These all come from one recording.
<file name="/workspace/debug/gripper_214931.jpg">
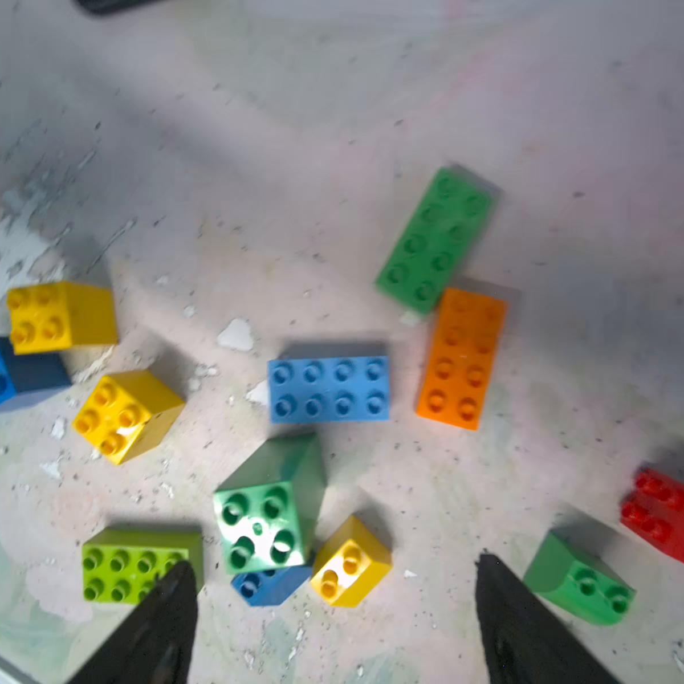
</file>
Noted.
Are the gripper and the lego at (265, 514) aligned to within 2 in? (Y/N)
Y
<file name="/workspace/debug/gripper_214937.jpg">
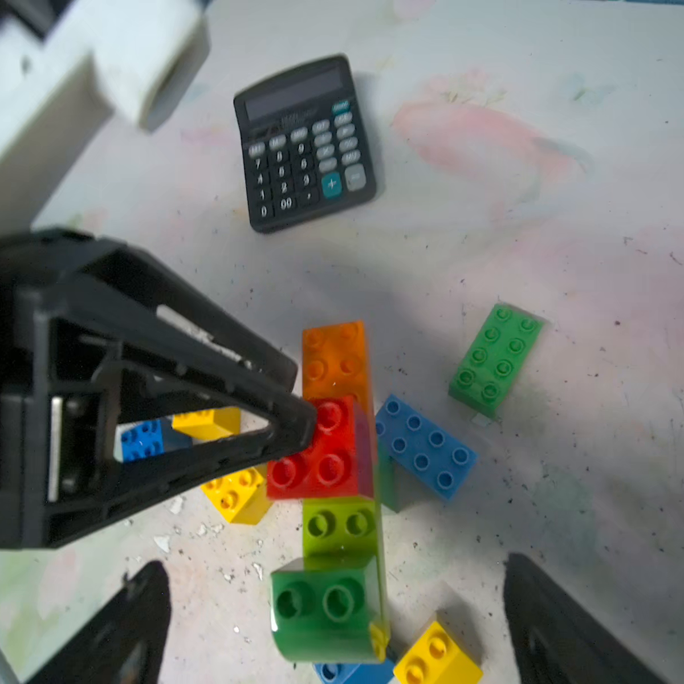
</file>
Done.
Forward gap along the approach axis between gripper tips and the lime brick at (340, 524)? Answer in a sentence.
Projected onto the approach axis, the distance from the fingertips to the lime brick at (340, 524) comes to 1.8 in.
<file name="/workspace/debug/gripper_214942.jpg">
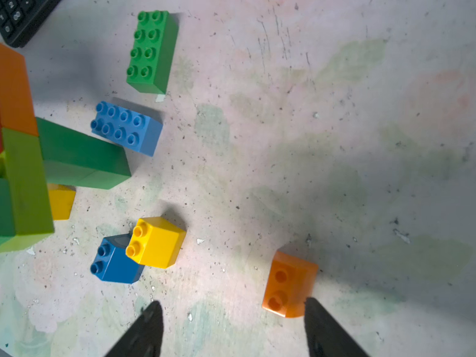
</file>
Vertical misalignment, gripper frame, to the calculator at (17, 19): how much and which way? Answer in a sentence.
The vertical component of the calculator at (17, 19)'s offset from the gripper axis, in the wrist image, is 6.0 in up.
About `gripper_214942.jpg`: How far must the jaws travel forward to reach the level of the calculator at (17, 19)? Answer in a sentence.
Looking down the gripper's axis, the fingertips are behind the calculator at (17, 19) by 10.3 in.
